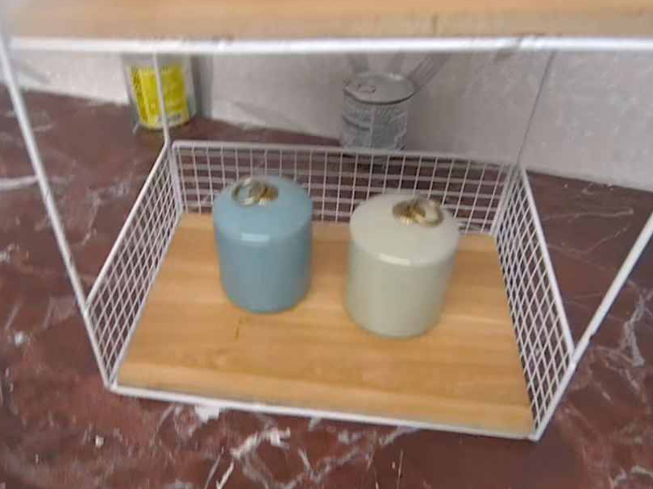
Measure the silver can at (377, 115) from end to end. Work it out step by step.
True size: about 8.0 cm
Edge pixels: (375, 148), (381, 73)
Size in pixels = sqrt((381 - 375)^2 + (148 - 73)^2) = 75 px
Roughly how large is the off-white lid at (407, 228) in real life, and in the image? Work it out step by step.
True size: about 7.2 cm
Edge pixels: (350, 220), (458, 237)
Size in pixels = sqrt((458 - 350)^2 + (237 - 220)^2) = 109 px
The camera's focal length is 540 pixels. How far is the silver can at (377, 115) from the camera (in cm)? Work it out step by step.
Distance from the camera = focal length * true size / size in pixels = 540 * 8.0 / 75 = 57.6 cm
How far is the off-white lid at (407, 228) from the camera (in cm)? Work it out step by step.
Distance from the camera = focal length * true size / size in pixels = 540 * 7.2 / 109 = 35.7 cm
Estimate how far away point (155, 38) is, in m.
0.230
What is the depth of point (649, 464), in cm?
35.3
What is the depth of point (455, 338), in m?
0.408
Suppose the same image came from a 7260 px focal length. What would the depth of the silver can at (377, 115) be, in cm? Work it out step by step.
Distance from the camera = focal length * true size / size in pixels = 7260 * 8.0 / 75 = 774.4 cm
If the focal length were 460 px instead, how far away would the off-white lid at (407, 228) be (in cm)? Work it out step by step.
Distance from the camera = focal length * true size / size in pixels = 460 * 7.2 / 109 = 30.4 cm
